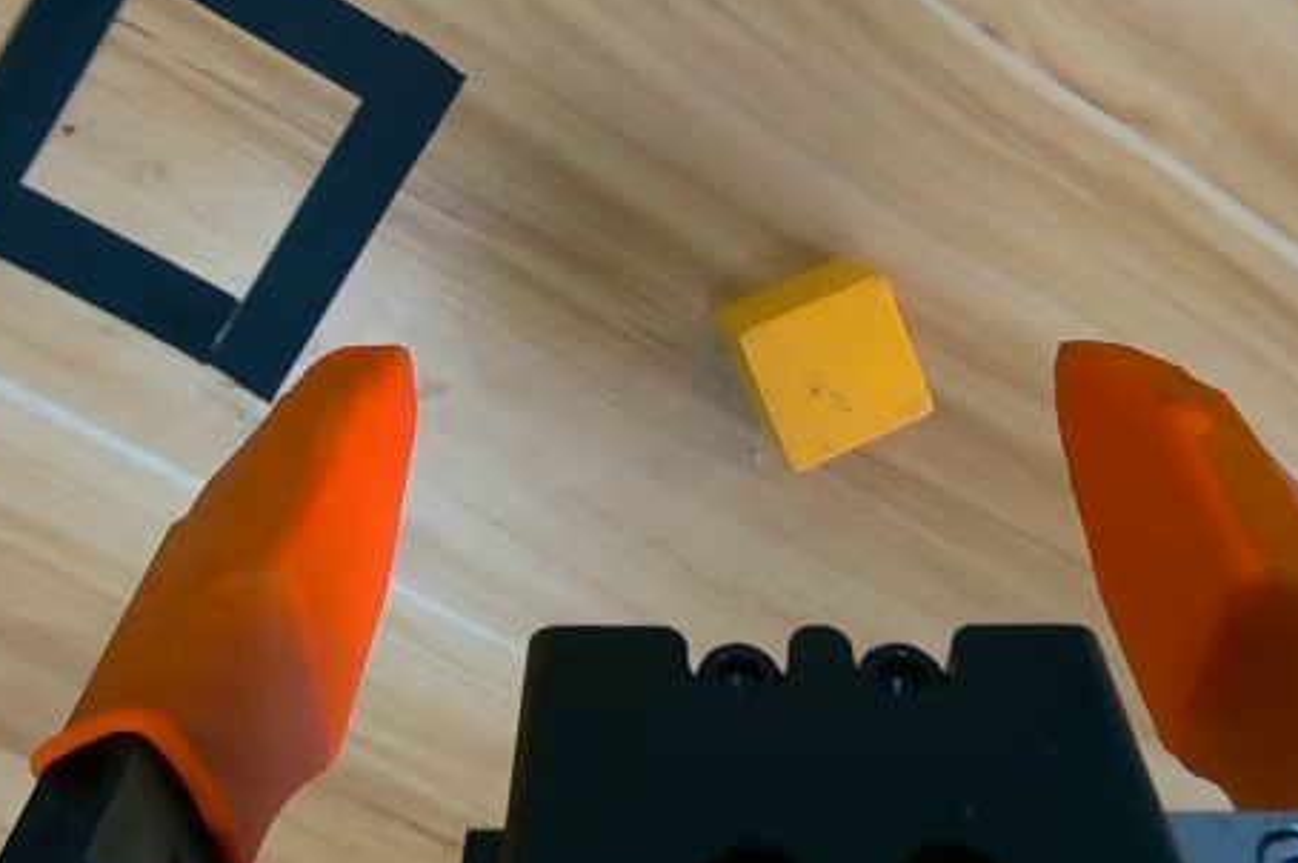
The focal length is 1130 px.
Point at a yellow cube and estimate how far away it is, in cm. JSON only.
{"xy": [821, 347], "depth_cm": 28.2}
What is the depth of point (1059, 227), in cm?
32.6
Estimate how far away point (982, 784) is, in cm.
7.1
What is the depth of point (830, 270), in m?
0.307
